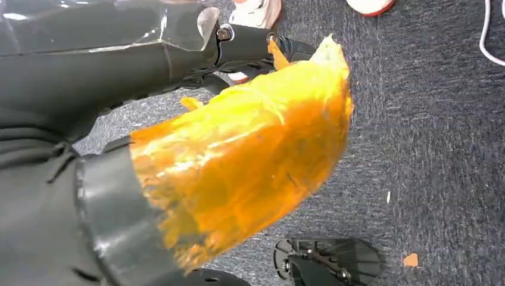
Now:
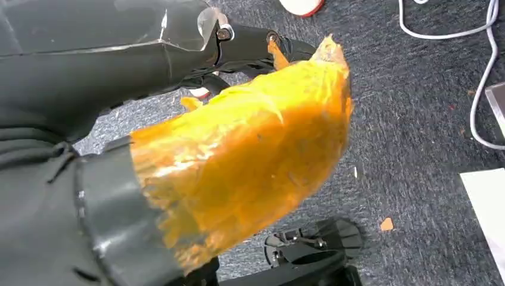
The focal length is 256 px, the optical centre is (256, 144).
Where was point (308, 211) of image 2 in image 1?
[328, 224]
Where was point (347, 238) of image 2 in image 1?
[365, 263]
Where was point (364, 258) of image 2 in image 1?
out of view
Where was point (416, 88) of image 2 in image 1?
[481, 121]
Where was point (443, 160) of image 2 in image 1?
[494, 208]
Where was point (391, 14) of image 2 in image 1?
[471, 30]
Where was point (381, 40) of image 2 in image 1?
[451, 59]
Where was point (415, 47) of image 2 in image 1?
[491, 74]
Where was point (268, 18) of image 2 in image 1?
[326, 10]
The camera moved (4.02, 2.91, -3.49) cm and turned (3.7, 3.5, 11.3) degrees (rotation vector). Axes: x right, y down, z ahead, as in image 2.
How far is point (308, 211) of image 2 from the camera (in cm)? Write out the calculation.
Match in image 1: (328, 224)
Lens distortion: small
Without the rotation = (328, 224) rotated by (-3.7, -3.5, -11.3) degrees = (329, 227)
Disparity in x = 329 − 308 = 21 px
Pixels from centre = 329 − 256 = 73 px
Depth = (focal length × move right − pixels from centre × move ahead) ÷ disparity = (256 × 4.02 − 73 × (-3.49)) ÷ 21 = (1029.12 − (-254.77)) ÷ 21 = 1283.89 ÷ 21 = 61.1 cm
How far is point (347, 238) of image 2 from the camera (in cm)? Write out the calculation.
Match in image 1: (365, 263)
Lens distortion: small
Without the rotation = (365, 263) rotated by (-3.7, -3.5, -11.3) degrees = (373, 258)
Disparity in x = 373 − 347 = 26 px
Pixels from centre = 373 − 256 = 117 px
Depth = (focal length × move right − pixels from centre × move ahead) ÷ disparity = (256 × 4.02 − 117 × (-3.49)) ÷ 26 = (1029.12 − (-408.33)) ÷ 26 = 1437.45 ÷ 26 = 55.3 cm
